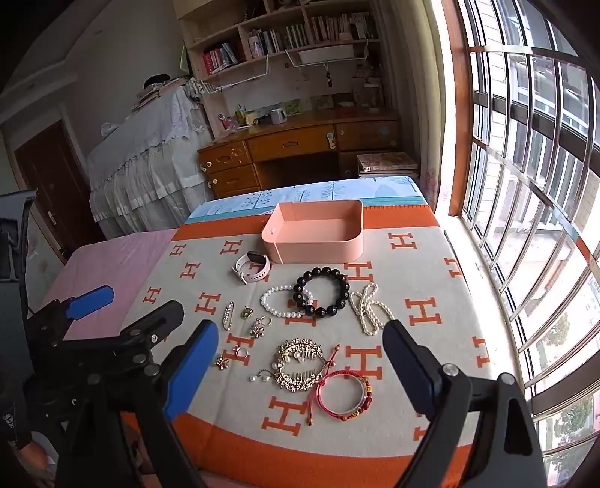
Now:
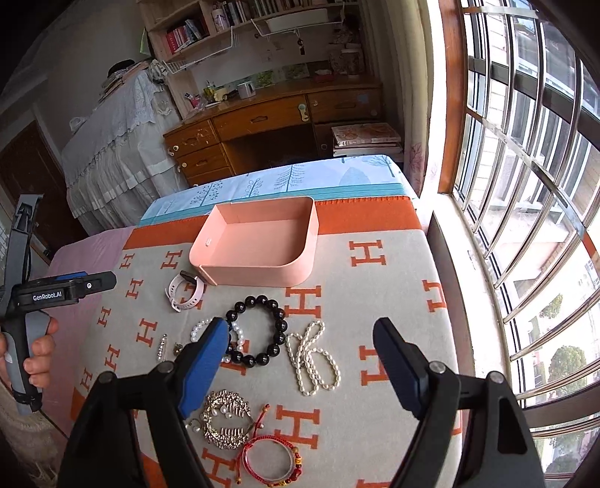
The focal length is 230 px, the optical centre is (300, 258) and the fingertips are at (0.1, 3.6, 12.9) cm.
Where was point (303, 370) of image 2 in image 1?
[365, 316]
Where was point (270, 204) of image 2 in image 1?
[326, 203]
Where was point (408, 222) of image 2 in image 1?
[429, 222]
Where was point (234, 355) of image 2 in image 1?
[308, 308]
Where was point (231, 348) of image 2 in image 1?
[305, 304]
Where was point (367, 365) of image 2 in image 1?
[412, 312]
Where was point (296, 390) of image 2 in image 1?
[361, 333]
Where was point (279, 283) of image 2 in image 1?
[338, 260]
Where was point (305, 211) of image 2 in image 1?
[356, 209]
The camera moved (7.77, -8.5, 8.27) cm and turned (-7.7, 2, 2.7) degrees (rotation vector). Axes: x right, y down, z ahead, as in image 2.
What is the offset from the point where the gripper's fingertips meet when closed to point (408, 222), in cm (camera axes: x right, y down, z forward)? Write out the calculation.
Same point in image 1: (429, 222)
Lens distortion: too large to triangulate
Depth by eye ≈ 31.9 cm
Right of the camera ≈ 16.3 cm
Down from the camera ≈ -5.4 cm
From the fingertips = (right, down, depth) − fingertips = (16.3, -5.4, 31.9) − (0.1, 3.6, 12.9) = (16.2, -9.0, 19.0) cm
Would the fingertips close on that exact spot? no
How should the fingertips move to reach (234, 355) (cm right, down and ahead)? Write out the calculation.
Same point in image 1: (308, 308)
Lens distortion: too large to triangulate
Depth by eye ≈ 23.8 cm
Right of the camera ≈ -7.6 cm
Down from the camera ≈ 11.0 cm
From the fingertips = (right, down, depth) − fingertips = (-7.6, 11.0, 23.8) − (0.1, 3.6, 12.9) = (-7.7, 7.4, 10.9) cm
Would the fingertips close on that exact spot? no
